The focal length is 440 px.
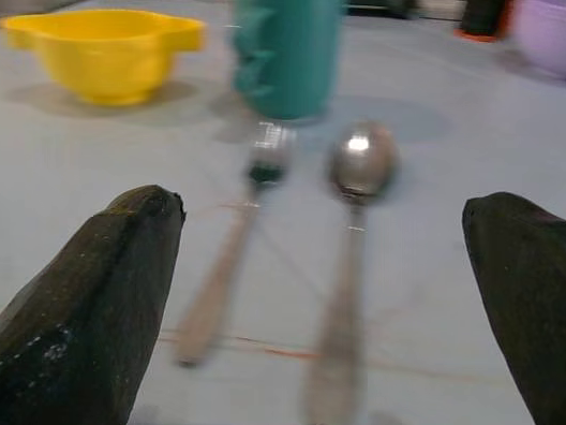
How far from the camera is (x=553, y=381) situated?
0.225ft

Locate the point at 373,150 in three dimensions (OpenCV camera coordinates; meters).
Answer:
(0.050, -0.034, 0.238)

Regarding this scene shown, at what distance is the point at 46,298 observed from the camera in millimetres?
61

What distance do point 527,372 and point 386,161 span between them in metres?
0.169

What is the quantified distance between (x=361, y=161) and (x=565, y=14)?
30.9 centimetres

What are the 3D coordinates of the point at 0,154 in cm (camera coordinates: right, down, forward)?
(-17.5, -3.6, 27.2)

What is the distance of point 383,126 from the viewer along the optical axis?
0.320 meters

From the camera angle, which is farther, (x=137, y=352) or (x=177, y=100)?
(x=177, y=100)

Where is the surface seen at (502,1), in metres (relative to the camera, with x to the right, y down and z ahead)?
(0.276, -0.265, 0.522)

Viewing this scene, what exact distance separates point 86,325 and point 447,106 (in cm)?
35.5

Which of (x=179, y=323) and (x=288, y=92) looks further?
(x=288, y=92)

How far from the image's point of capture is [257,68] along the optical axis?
0.943 ft

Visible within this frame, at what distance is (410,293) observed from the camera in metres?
0.183

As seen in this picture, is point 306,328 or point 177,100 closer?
point 306,328

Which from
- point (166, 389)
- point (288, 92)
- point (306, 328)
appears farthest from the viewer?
point (288, 92)

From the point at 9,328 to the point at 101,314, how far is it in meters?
0.011

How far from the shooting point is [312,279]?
189mm

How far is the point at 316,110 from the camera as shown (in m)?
0.317

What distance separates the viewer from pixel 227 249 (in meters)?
0.203

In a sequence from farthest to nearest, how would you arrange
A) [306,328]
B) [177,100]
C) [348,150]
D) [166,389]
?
1. [177,100]
2. [348,150]
3. [306,328]
4. [166,389]

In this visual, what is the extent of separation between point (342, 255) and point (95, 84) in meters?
0.220

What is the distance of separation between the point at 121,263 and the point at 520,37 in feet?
1.678

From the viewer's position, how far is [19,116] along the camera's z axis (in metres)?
0.319
